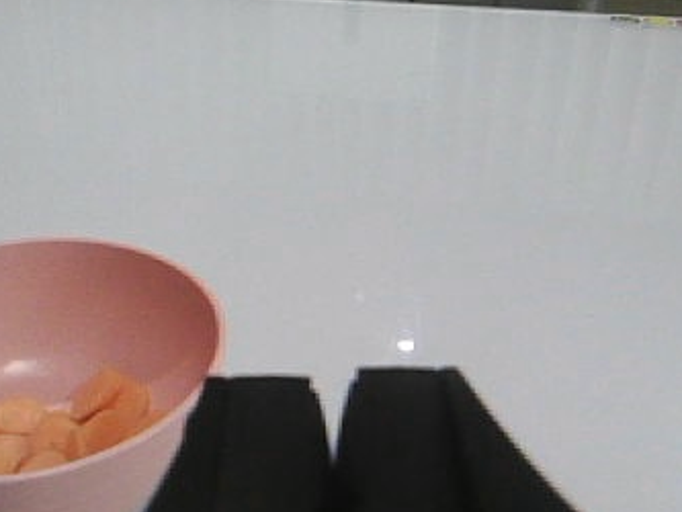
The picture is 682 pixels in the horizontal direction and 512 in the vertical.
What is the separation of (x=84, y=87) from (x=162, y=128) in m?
0.090

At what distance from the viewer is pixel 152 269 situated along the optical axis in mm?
386

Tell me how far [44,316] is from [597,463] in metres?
0.218

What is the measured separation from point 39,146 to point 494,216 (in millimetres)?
274

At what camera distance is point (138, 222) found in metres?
0.527

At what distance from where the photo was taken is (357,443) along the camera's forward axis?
10.5cm

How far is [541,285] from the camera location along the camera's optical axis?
0.494 meters

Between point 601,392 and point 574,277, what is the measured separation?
0.296 ft

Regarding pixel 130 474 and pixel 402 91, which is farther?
pixel 402 91

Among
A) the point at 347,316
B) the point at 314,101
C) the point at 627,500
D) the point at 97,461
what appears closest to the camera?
the point at 97,461

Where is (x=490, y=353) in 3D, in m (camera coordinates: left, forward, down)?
(-0.064, 0.444, 0.042)

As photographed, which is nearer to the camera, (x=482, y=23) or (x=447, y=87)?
(x=447, y=87)

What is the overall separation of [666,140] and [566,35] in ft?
0.672

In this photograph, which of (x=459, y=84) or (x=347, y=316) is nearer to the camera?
(x=347, y=316)

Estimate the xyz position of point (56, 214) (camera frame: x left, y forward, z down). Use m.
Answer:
(0.151, 0.531, -0.022)

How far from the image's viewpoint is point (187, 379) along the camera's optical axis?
0.377m

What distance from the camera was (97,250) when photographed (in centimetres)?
39.2

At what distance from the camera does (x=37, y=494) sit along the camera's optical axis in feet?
0.936

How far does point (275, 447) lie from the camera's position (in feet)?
0.343

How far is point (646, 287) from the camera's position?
498mm

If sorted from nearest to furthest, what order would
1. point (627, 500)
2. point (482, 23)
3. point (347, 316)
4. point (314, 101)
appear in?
1. point (627, 500)
2. point (347, 316)
3. point (314, 101)
4. point (482, 23)

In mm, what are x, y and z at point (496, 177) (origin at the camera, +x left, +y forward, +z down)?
(-92, 596, -47)

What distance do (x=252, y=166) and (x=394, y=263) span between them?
12.9 centimetres
